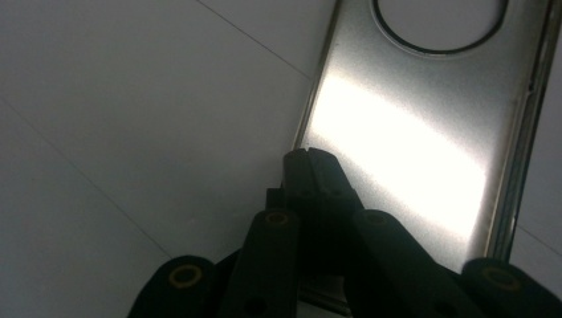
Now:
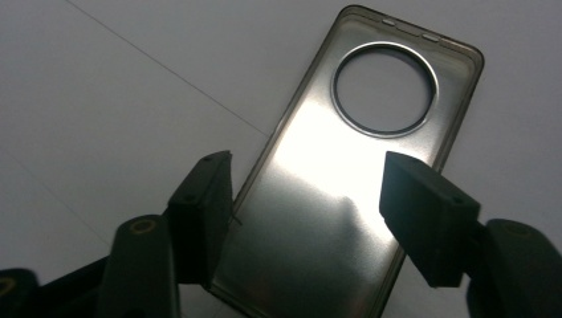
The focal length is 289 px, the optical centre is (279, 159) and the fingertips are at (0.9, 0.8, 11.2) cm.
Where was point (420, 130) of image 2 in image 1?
[499, 38]
